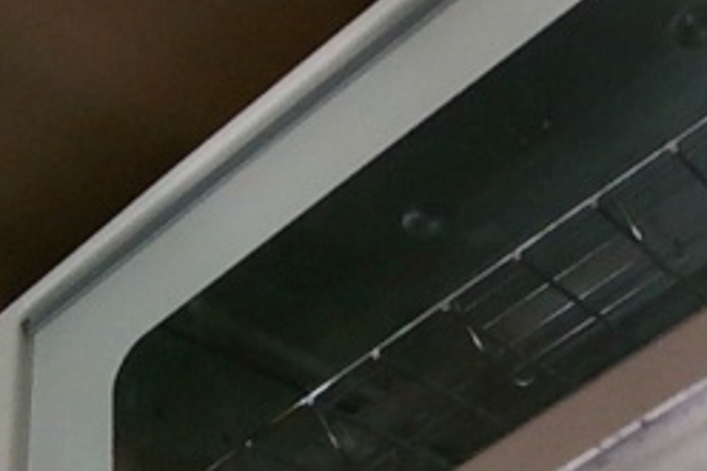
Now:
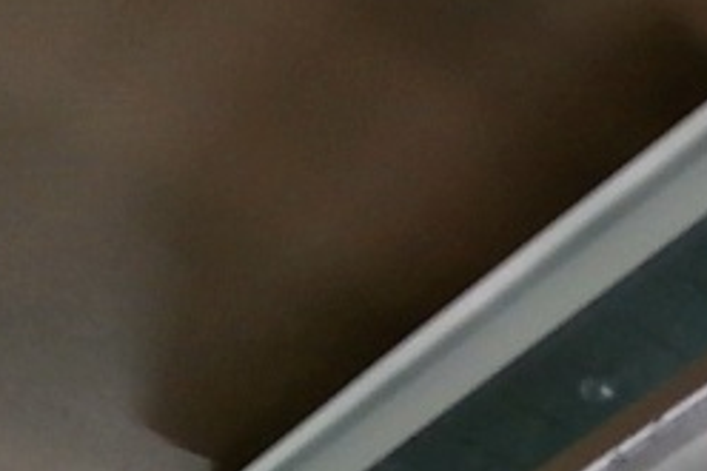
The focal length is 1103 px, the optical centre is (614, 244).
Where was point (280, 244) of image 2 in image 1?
[48, 37]
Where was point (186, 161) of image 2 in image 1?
out of view
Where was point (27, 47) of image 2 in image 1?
out of view
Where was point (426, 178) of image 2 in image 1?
out of view
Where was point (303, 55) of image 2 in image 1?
out of view
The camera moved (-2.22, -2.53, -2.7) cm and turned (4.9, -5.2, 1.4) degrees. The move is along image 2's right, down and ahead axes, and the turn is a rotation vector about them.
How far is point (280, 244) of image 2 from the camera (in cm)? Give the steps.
Match in image 1: (48, 37)
Lens distortion: small
With the camera's turn undone = (48, 37) rotated by (-4.9, 5.2, -1.4) degrees = (171, 152)
Shift in x = 171 - 280 = -109 px
Pixels from centre = 171 - 614 = -443 px
Depth = (focal length * move right - pixels from centre * move ahead) / shift = (1103 * (-2.22) - (-443) * (-2.7)) / (-109) = (-2448.66 - 1196.1) / (-109) = -3644.76 / (-109) = 33.4 cm
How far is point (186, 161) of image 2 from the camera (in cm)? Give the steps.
Match in image 1: out of view, so can't triangulate
Estimated depth: about 29.9 cm
